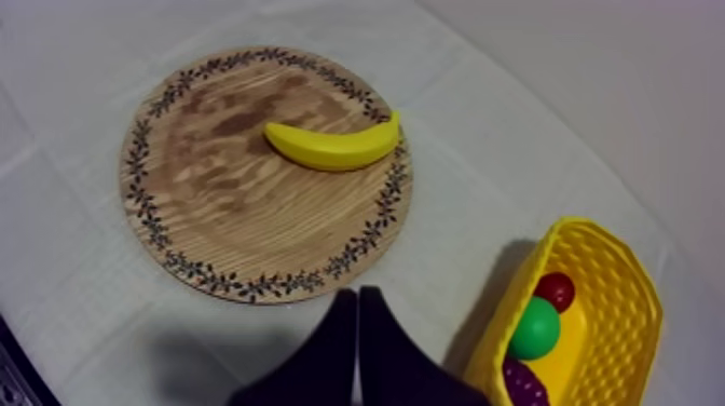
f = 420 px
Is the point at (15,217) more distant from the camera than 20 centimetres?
Yes
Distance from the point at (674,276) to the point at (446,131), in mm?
432 millimetres
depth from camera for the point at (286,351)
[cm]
34.2 centimetres
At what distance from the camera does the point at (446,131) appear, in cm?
49.8 centimetres
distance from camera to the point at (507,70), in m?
0.585 metres
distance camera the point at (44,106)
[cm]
36.1 centimetres
